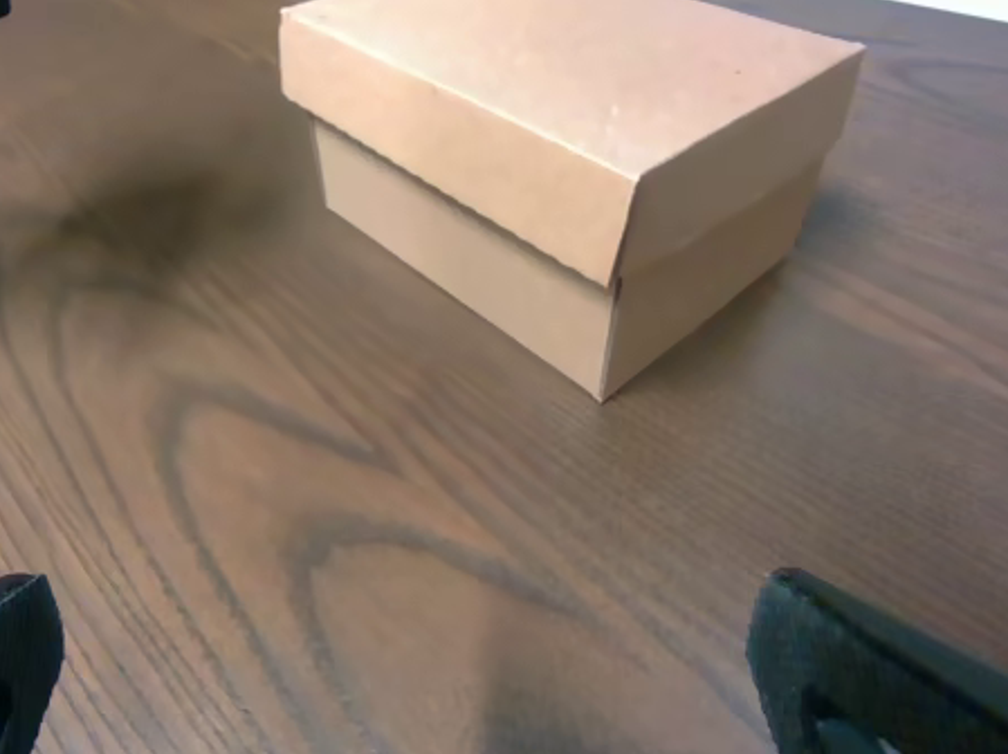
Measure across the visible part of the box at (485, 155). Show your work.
Actual size ≈ 22.9 cm
Opposite edges: (299, 104), (793, 239)
Size in the image = sqrt((793 - 299)^2 + (239 - 104)^2) = 512 px
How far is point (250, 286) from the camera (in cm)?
35.8
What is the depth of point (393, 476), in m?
0.272
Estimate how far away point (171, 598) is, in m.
0.245
